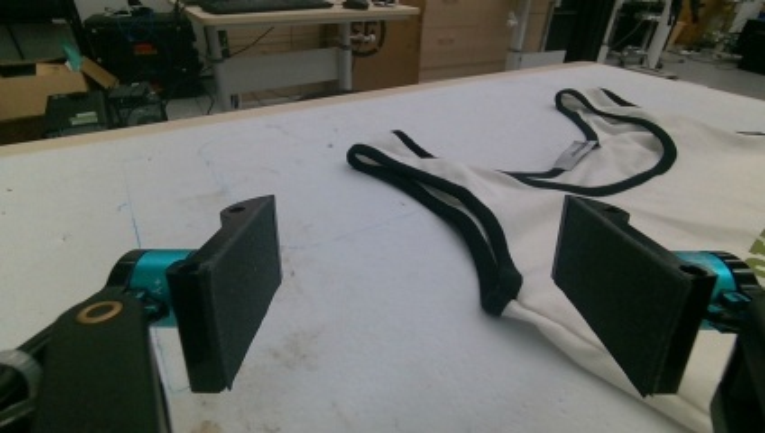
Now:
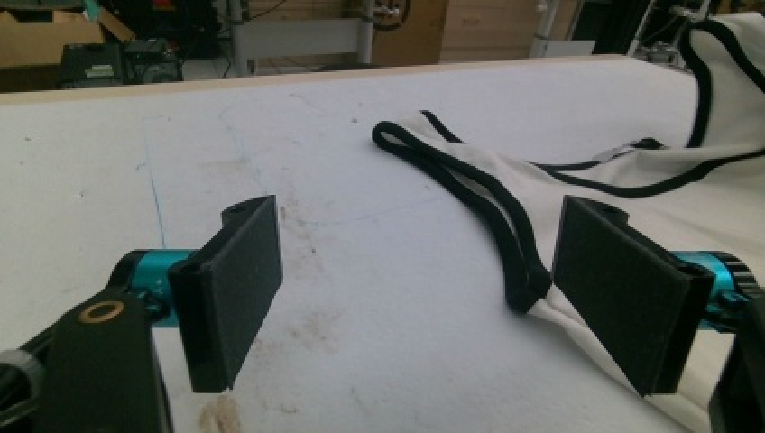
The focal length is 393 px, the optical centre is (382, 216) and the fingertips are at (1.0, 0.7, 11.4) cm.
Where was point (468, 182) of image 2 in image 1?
[441, 195]
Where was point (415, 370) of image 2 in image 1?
[395, 380]
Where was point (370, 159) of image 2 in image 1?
[346, 181]
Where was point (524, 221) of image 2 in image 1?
[495, 227]
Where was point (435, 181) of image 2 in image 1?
[409, 196]
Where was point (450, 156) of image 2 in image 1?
[422, 171]
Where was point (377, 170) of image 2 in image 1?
[353, 191]
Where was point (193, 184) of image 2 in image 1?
[174, 220]
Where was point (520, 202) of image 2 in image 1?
[491, 210]
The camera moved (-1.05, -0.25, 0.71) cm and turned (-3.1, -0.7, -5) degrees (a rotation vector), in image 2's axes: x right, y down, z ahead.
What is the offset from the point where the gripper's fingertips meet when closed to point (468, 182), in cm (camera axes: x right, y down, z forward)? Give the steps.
In image 1: (441, 195)
Lens distortion: small
Corrected for the turn = (441, 195) rotated by (3.1, 0.7, 5) degrees = (449, 179)
Disparity in x = 449 - 468 = -19 px
Pixels from centre = 449 - 382 = 67 px
Depth = (focal length × move right - pixels from centre × move ahead) / disparity = (393 × (-1.05) - 67 × 0.71) / (-19) = (-412.65 - 47.57) / (-19) = -460.22 / (-19) = 24.2 cm
Right of the camera = (x - centre x) × depth / focal length = (468 - 382) × 24.2 / 393 = 5.3 cm
Down from the camera = (y - centre y) × depth / focal length = (182 - 216) × 24.2 / 393 = -2.1 cm
From the fingertips = (right, down, depth) - fingertips = (5.3, -2.1, 24.2) - (1.0, 0.7, 11.4) = (4.3, -2.8, 12.8) cm
If I closed now, would that point be between the fingertips? no
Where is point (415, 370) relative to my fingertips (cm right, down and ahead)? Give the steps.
In image 1: (395, 380)
Lens distortion: small
Corrected for the turn = (395, 380) rotated by (3.1, 0.7, 5) degrees = (386, 356)
Disparity in x = 386 - 415 = -29 px
Pixels from centre = 386 - 382 = 4 px
Depth = (focal length × move right - pixels from centre × move ahead) / disparity = (393 × (-1.05) - 4 × 0.71) / (-29) = (-412.65 - 2.84) / (-29) = -415.49 / (-29) = 14.3 cm
Right of the camera = (x - centre x) × depth / focal length = (415 - 382) × 14.3 / 393 = 1.2 cm
Down from the camera = (y - centre y) × depth / focal length = (370 - 216) × 14.3 / 393 = 5.6 cm
From the fingertips = (right, down, depth) - fingertips = (1.2, 5.6, 14.3) - (1.0, 0.7, 11.4) = (0.2, 4.9, 2.9) cm
If I closed now, would that point be between the fingertips? no
